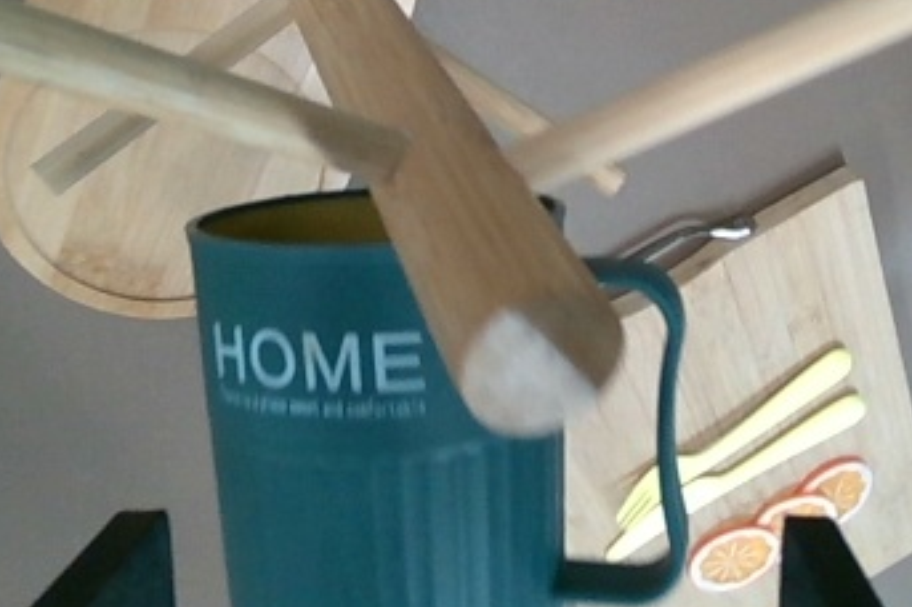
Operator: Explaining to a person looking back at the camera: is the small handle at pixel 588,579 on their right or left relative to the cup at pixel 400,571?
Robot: left
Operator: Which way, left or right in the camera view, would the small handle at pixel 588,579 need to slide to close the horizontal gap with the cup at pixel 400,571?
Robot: left
